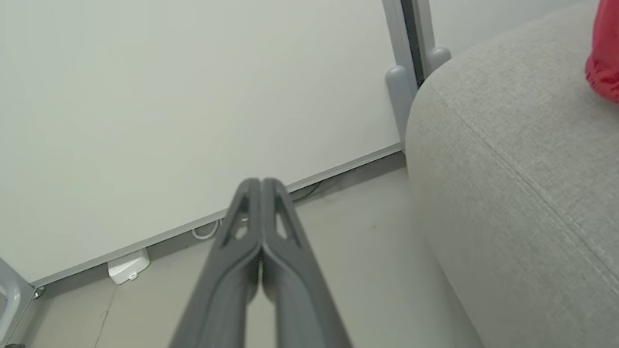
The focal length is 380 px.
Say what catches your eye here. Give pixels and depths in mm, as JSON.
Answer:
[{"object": "seat", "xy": [583, 219], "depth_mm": 233}]

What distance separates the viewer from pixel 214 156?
2.372 ft

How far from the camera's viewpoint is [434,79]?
0.44m

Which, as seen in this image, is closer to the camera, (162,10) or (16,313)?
(162,10)

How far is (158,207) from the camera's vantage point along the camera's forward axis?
76.3 centimetres

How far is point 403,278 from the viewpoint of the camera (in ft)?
2.09

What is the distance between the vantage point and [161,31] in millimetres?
583

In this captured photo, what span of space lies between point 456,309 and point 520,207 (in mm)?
352

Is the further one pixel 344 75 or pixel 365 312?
pixel 344 75

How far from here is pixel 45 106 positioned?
605 mm

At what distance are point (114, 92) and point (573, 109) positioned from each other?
2.063ft

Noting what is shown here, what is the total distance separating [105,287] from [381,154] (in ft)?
2.30

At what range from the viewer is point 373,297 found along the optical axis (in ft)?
2.05

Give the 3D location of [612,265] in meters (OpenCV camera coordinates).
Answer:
(0.158, 0.048, 0.212)

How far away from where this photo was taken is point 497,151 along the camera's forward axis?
0.31m

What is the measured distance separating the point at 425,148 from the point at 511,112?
10.4cm

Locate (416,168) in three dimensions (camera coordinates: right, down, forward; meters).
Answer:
(0.125, -0.007, 0.463)

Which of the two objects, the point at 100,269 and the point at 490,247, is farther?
the point at 100,269
